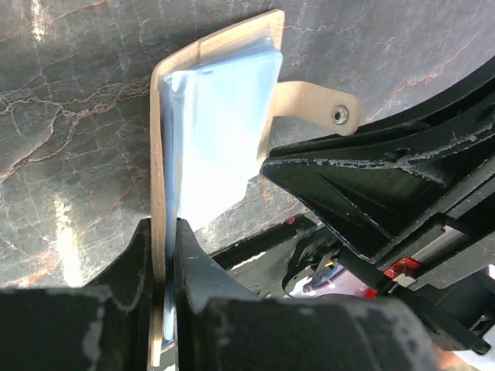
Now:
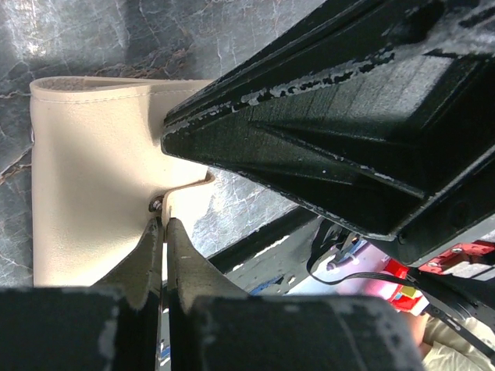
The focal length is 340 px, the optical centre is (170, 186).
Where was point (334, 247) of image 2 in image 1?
[309, 268]
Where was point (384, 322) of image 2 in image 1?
on the gripper
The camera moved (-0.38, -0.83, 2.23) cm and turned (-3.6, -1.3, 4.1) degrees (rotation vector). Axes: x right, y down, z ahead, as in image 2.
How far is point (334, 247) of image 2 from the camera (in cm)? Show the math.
In image 1: (309, 268)
Lens distortion: small
Without the rotation = (309, 268) rotated by (3.6, 1.3, -4.1) degrees = (321, 236)
Shift in x = 321 - 334 = -13 px
Pixels from centre = 321 - 170 = 151 px
Depth = (focal length * move right - pixels from centre * move ahead) / shift = (340 * (-0.38) - 151 * 2.23) / (-13) = (-129.2 - 336.73) / (-13) = -465.93 / (-13) = 35.8 cm
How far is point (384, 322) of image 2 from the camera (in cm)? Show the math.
In image 1: it moves with the camera, so can't triangulate
Depth ~ 3.2 cm
